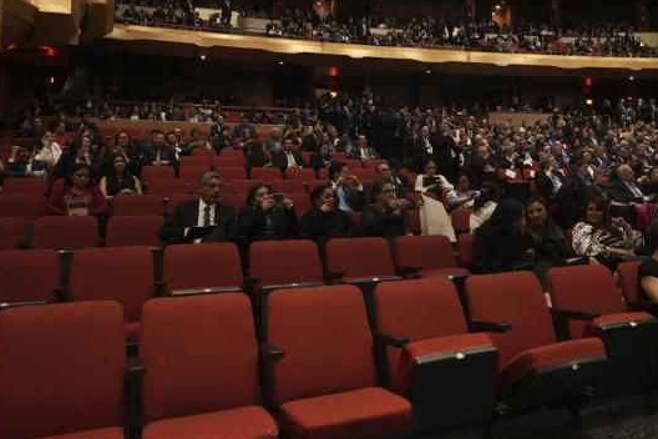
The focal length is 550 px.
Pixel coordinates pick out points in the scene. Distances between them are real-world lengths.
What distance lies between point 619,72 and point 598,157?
11046 millimetres

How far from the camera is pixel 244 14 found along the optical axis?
1724 centimetres

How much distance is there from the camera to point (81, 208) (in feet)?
14.3

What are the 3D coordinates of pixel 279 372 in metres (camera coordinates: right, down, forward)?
(-0.17, 0.57, 2.20)

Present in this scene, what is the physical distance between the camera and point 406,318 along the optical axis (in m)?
2.47

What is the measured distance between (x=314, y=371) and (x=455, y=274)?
4.02 feet

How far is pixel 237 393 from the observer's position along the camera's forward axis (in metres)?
2.18

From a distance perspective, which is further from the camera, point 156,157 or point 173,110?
point 173,110

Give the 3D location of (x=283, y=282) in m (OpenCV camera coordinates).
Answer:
(-0.24, 0.34, 3.24)

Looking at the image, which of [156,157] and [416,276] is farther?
[156,157]

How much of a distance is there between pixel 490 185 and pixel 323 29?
1354 centimetres

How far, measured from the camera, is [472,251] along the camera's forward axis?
388 centimetres

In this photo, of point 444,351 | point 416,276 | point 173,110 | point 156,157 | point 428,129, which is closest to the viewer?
point 444,351

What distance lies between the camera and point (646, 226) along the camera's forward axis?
4593 mm

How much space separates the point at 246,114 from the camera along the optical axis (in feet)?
50.3

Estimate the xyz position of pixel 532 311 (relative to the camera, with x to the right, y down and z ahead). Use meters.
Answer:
(0.99, 0.43, 2.65)

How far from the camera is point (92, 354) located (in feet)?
6.91

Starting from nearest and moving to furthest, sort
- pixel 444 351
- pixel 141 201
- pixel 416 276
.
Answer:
pixel 444 351, pixel 416 276, pixel 141 201

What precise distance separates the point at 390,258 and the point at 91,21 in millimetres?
10169

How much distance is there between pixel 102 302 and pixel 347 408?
3.18 ft

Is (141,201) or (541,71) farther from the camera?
(541,71)

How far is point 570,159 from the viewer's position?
8650 millimetres

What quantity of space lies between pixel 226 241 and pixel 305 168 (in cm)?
354
